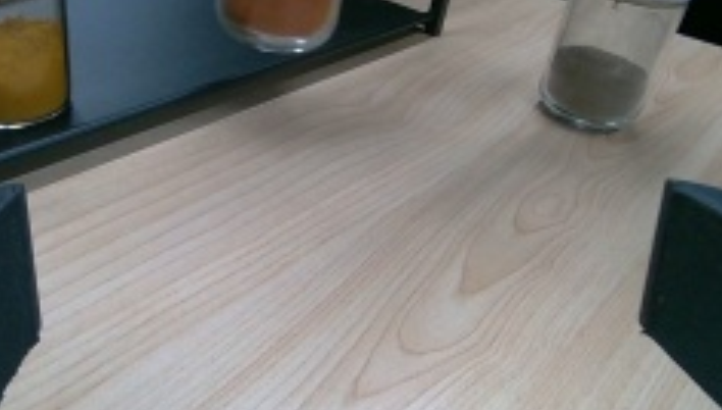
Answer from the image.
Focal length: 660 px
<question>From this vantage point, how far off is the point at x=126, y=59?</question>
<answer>~14.7in</answer>
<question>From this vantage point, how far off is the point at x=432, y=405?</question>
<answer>~8.2in</answer>
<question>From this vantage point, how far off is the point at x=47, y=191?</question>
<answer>~10.1in</answer>
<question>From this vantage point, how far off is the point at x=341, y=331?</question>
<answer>~8.9in</answer>
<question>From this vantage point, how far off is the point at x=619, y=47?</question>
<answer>~15.4in</answer>
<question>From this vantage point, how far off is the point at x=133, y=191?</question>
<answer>~10.6in</answer>
